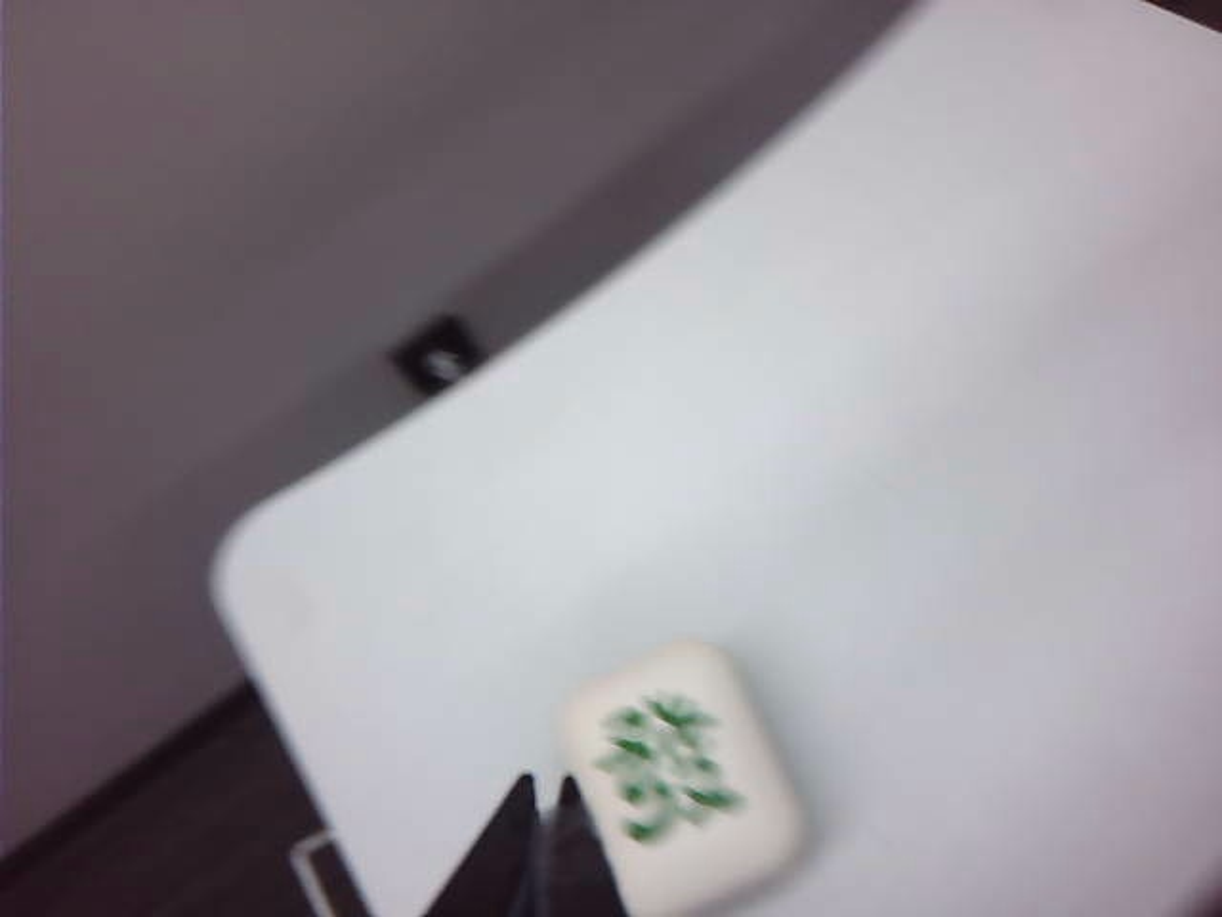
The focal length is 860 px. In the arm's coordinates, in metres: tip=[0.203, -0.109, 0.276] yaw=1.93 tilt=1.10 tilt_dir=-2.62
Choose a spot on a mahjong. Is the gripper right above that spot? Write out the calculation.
Mahjong: pixel (678, 772)
Where the gripper would land: below the image
Gap right in the image ≈ -0.048 m
Gap up in the image ≈ 0.065 m
Image right, in the arm's axes = (cos(yaw), sin(yaw)) = (cos(1.93), sin(1.93)) = (-0.352, 0.936)
Image up, in the arm's axes = (-sin(yaw), cos(yaw)) = (-0.936, -0.352)
Move = gap right · image right + gap up · image up = -0.048 · (-0.352, 0.936) + 0.065 · (-0.936, -0.352) = (-0.044, -0.068) m
Target = tip + move = (0.203, -0.109) + (-0.044, -0.068) = (0.159, -0.177) m
Distance to move = √((-0.044)² + (-0.068)²) = 0.081 m
Lined up (within 0.02 m)? 0.081 ≥ 0.02, so no
